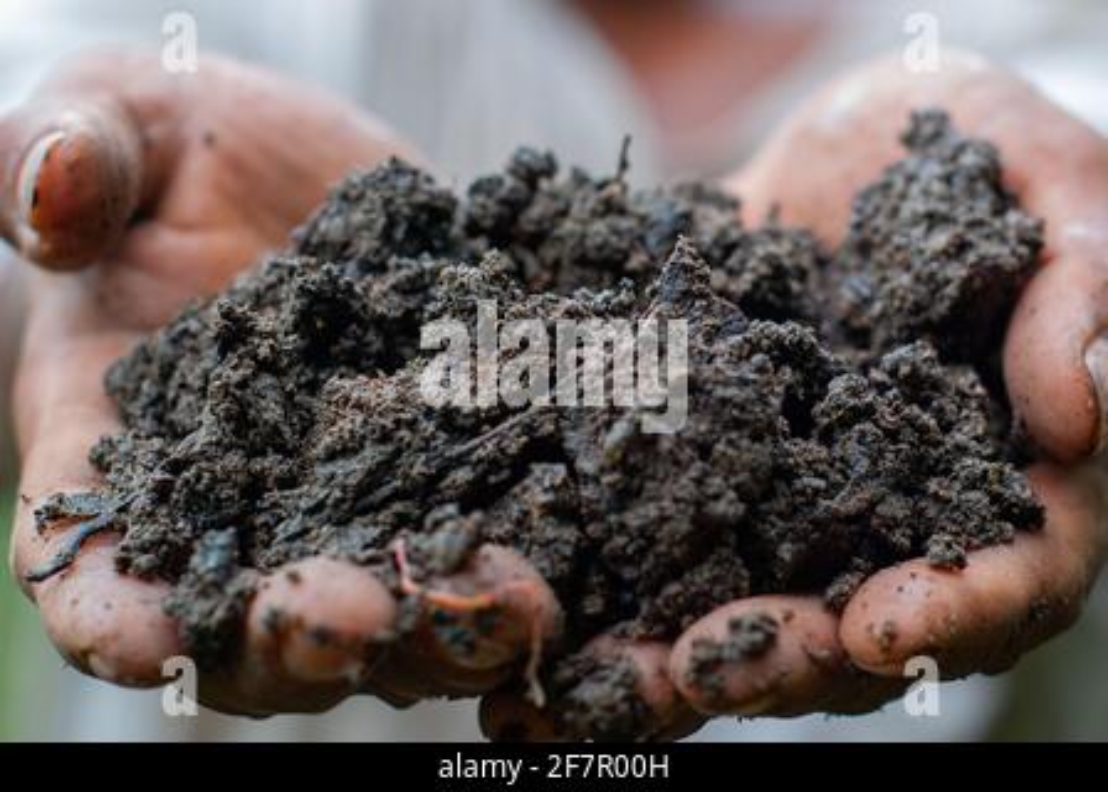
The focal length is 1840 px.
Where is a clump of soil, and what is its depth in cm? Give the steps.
Pixel: (584, 491)
Opposite edges: (50, 506), (992, 357)
Size in the image = √((992 - 50)² + (506 - 357)²) = 954 px
Actual size ≈ 15.5 cm
Distance from the camera = focal length · actual size / size in the image = 1840 · 15.5 / 954 = 29.9 cm
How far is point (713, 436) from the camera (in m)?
0.28
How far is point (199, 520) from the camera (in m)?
0.29
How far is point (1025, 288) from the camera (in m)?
0.34
